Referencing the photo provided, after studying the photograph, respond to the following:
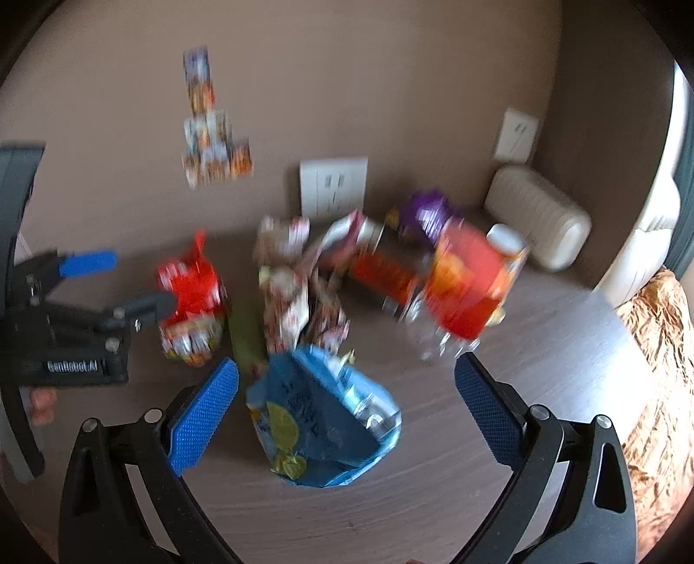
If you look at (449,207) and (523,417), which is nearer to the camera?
(523,417)

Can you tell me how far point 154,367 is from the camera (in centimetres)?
19.9

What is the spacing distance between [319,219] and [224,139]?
165 millimetres

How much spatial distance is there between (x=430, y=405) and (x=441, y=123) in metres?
0.331

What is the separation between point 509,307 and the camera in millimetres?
266

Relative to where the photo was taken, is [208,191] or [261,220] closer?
[208,191]

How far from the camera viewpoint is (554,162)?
311 mm

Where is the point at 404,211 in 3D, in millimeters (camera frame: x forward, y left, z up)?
(286, -65, 82)

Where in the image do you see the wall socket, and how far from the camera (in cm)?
(333, 188), 32.2 cm

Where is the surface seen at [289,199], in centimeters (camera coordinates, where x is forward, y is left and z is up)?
(32.8, 7.3, 11.1)

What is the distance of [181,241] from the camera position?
1.057 feet

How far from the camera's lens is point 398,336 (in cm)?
23.9

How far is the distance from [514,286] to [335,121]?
295 mm

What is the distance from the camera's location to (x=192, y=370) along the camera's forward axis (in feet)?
0.665

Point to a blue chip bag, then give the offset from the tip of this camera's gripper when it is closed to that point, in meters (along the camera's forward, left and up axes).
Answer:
(323, 419), offset (-0.005, 0.013, -0.032)

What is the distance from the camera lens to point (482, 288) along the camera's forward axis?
150 mm

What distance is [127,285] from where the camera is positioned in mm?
267

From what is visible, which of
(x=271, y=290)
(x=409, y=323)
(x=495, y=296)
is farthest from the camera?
(x=409, y=323)

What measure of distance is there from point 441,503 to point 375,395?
109mm
